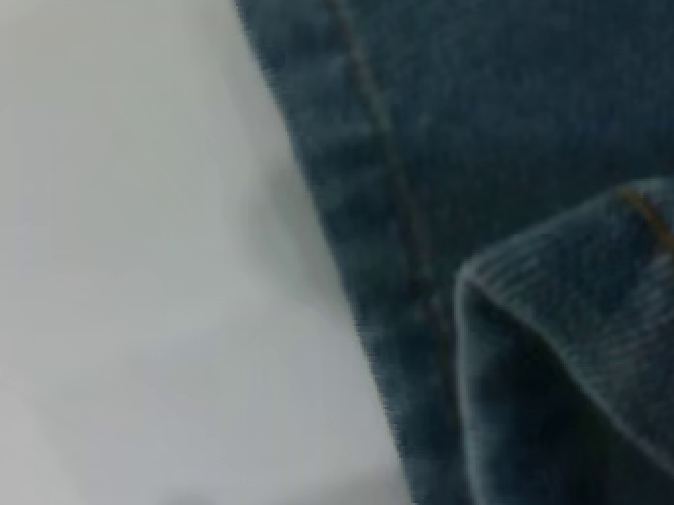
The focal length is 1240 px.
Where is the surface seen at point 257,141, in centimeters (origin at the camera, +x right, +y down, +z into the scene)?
(-1.5, -2.1, 23.5)

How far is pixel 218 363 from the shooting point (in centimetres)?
23.3

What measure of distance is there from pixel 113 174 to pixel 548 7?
0.09 metres

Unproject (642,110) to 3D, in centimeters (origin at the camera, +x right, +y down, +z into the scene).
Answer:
(5.0, -2.3, 20.2)

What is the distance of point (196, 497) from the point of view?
23.1 cm

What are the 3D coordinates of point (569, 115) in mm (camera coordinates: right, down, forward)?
(38, -23, 205)

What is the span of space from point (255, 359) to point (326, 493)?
0.03 metres

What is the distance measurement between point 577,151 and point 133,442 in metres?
0.10

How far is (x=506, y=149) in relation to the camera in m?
0.21

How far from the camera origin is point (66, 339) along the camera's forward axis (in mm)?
235

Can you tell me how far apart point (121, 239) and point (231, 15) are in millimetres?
48

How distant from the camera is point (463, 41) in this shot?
0.693ft

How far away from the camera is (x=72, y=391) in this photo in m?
0.23

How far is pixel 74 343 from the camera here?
0.771ft

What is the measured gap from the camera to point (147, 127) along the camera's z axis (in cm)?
23.7

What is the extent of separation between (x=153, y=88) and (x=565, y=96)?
8.0cm

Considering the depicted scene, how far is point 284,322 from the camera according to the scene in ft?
0.76

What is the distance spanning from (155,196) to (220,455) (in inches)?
1.96
